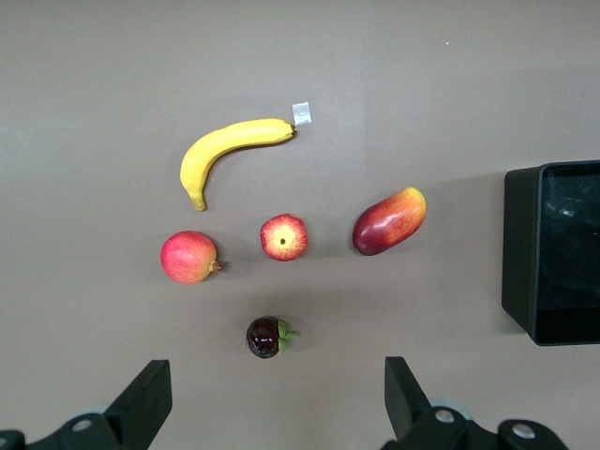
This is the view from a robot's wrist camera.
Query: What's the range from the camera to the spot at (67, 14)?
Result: roughly 0.516 metres
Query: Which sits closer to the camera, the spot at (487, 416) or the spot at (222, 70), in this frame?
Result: the spot at (222, 70)
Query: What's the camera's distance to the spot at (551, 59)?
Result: roughly 0.511 metres
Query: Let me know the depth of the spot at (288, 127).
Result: roughly 0.510 metres
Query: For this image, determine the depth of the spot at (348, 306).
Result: roughly 0.577 metres
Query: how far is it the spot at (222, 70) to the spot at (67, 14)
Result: roughly 0.235 metres
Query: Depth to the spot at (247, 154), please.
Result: roughly 0.543 metres
